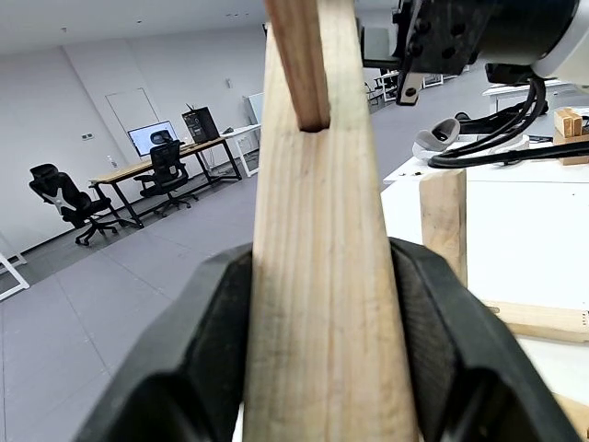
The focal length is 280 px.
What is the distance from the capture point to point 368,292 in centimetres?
7.4

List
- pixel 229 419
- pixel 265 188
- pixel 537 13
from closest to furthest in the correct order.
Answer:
pixel 229 419
pixel 265 188
pixel 537 13

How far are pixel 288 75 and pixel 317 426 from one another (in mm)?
94

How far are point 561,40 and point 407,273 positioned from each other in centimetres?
19.1

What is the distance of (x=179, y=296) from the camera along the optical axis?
0.203 feet

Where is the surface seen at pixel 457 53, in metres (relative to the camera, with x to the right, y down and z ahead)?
(0.083, -0.098, 0.150)

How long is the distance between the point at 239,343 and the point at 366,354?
0.032 metres

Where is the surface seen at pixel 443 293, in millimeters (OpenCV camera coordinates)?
(30, 12, 60)

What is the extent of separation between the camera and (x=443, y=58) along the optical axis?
0.502 feet

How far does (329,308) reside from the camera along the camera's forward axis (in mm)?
74

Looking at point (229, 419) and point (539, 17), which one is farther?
point (539, 17)

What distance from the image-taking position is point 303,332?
0.072m

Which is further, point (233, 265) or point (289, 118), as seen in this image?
point (289, 118)

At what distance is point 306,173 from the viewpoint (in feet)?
0.305

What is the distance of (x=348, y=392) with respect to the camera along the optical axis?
0.066 meters

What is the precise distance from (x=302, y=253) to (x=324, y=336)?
25 millimetres

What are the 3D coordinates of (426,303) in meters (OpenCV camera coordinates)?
(0.027, 0.015, 0.061)

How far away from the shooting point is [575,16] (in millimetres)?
146

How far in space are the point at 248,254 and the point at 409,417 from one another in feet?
0.185

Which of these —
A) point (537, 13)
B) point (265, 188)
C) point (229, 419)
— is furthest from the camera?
point (537, 13)

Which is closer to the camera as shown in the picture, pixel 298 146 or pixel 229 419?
pixel 229 419

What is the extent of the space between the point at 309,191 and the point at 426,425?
6.8cm

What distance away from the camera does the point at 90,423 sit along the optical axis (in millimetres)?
45
